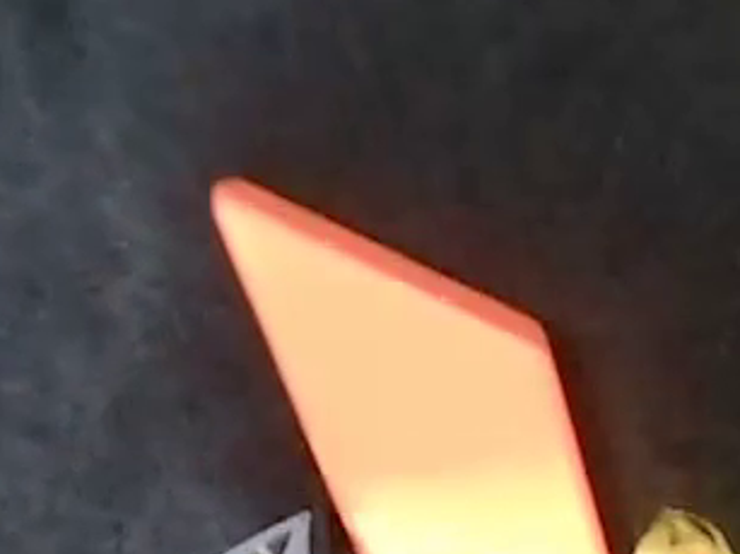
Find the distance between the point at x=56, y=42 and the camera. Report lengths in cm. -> 10.3 centimetres.
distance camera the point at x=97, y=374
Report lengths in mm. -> 114 millimetres.
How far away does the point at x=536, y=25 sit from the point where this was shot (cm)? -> 10.3 centimetres.
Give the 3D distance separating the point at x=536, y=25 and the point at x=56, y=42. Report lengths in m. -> 0.044 metres.
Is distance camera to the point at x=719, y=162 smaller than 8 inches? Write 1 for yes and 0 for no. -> 1
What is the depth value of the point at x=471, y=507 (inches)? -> 4.4 inches.
